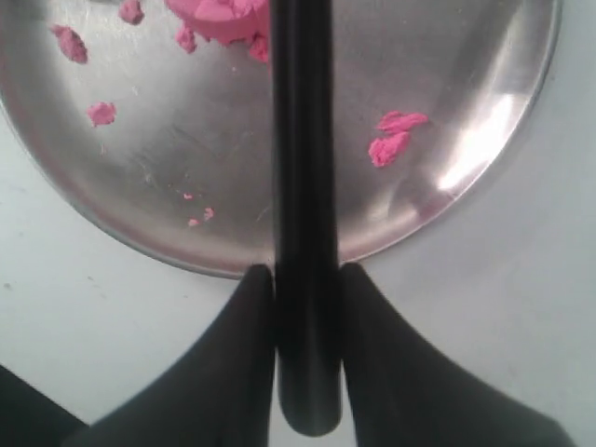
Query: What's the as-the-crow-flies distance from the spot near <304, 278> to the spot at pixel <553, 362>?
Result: 192 mm
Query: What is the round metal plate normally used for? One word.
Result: Serving
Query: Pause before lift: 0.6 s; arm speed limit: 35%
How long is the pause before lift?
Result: 0.6 seconds
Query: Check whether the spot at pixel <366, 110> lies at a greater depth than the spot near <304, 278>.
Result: yes
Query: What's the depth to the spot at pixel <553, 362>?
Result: 238 mm
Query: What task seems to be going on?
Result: The gripper is holding a black rod-like tool over a metal plate with pink, crumbly material on it.
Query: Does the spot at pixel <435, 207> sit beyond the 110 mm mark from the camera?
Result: yes
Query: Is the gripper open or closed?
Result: Closed on something
